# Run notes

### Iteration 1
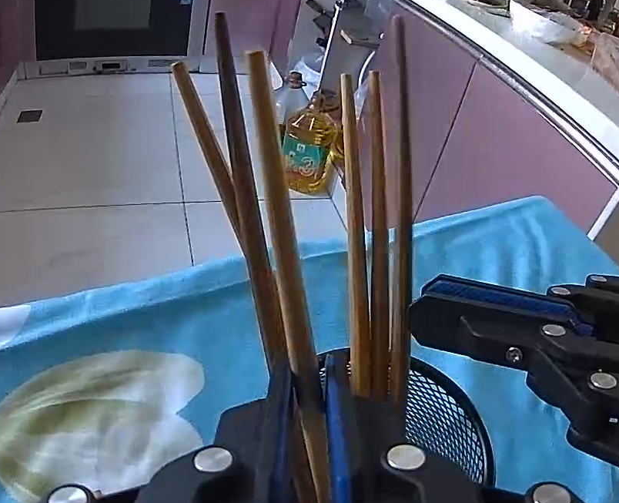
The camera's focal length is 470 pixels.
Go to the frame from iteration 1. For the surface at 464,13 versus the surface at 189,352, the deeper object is the surface at 464,13.

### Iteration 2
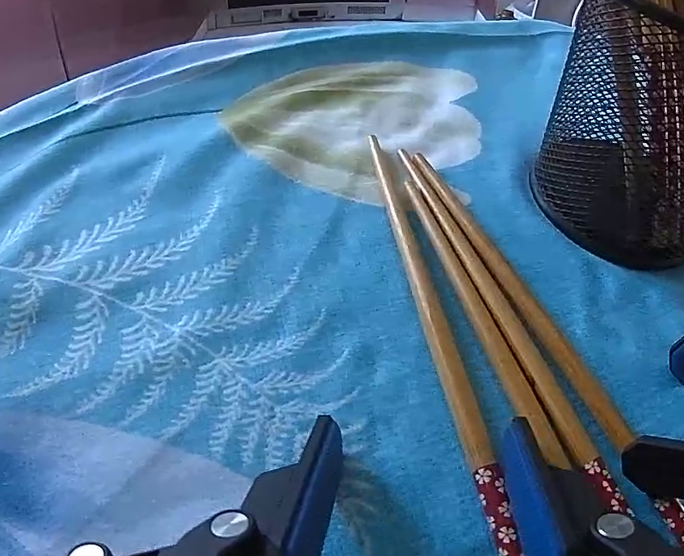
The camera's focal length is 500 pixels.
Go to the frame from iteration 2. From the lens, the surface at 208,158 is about 0.200m away.

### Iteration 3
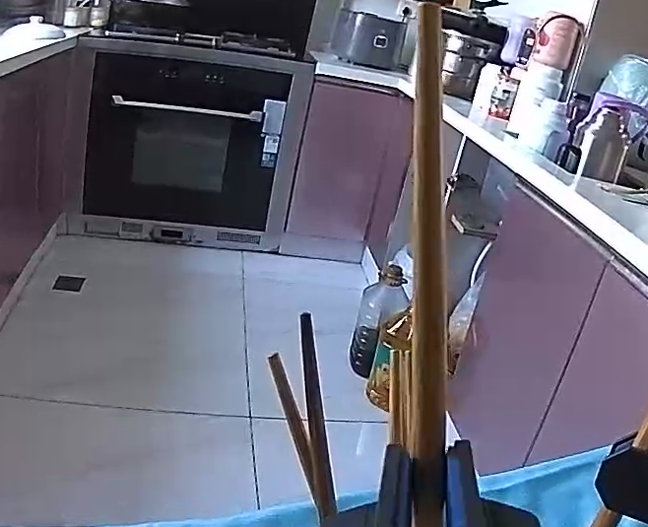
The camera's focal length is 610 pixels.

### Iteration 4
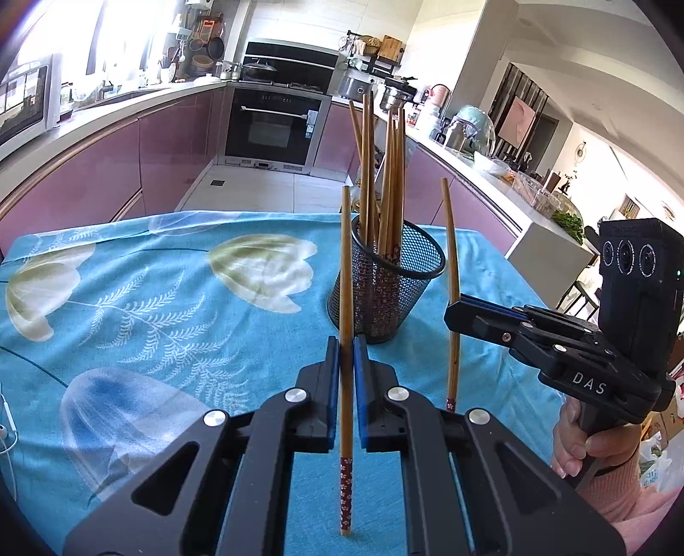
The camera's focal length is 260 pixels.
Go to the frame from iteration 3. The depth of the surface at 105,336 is 1.700m.
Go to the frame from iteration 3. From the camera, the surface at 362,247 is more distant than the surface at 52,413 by 1.076m.
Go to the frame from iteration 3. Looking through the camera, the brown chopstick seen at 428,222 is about 0.112m away.
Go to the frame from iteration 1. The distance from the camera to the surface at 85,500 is 0.066m.
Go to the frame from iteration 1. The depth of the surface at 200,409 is 0.252m.
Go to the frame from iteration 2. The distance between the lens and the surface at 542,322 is 0.144m.
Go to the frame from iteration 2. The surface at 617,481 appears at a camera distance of 0.111m.
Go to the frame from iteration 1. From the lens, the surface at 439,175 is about 1.047m away.
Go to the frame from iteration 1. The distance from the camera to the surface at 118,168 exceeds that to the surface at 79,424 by 1.347m.
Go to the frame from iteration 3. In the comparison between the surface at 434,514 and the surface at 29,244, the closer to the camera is the surface at 434,514.
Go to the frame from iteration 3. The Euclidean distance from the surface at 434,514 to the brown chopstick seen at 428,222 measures 0.056m.
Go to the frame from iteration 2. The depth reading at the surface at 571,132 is 0.157m.
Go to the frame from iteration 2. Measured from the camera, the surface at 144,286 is 0.158m away.
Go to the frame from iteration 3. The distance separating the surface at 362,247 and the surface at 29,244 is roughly 1.288m.
